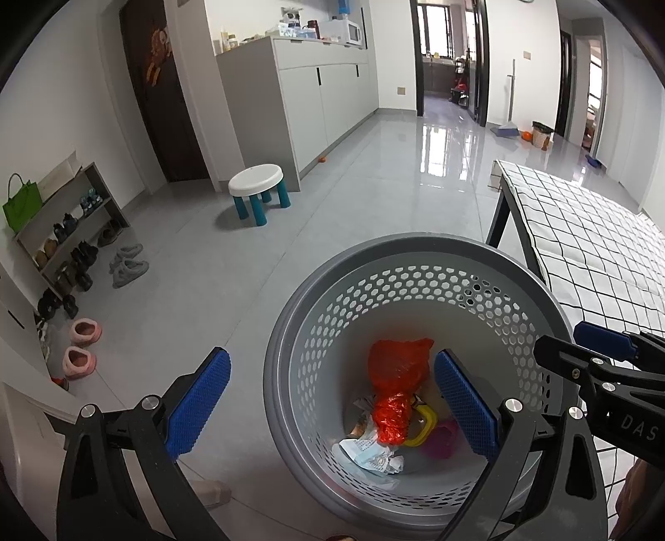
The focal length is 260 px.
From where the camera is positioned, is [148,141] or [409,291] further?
[148,141]

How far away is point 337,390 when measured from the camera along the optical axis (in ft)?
0.967

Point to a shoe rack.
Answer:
[62, 233]

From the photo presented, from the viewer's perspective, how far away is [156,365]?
683 millimetres

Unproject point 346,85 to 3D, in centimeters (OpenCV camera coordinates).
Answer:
(10.0, -146.2, 153.3)

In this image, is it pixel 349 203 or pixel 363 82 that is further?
pixel 363 82

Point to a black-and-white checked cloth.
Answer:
(582, 233)

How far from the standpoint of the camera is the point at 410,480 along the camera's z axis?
0.846 ft

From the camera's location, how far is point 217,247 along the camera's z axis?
41.81 inches

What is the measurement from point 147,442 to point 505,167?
2.014ft

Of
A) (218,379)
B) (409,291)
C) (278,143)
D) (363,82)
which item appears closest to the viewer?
(218,379)

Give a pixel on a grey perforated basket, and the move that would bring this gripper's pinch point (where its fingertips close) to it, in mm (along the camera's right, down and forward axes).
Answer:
[416, 246], offset (86, -68, 120)

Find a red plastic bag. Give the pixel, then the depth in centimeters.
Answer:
(395, 375), 31.6 centimeters

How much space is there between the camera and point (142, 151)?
5.053 ft

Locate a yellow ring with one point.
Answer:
(422, 425)

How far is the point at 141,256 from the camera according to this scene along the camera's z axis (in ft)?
3.694

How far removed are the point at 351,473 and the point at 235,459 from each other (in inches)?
17.59

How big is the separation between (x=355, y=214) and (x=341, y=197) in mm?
173

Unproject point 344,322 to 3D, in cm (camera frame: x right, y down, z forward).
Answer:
(1.3, 4.9, 28.1)

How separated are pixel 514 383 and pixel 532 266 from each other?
143mm

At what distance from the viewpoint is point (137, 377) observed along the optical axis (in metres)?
0.650

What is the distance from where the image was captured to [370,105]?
2215 mm
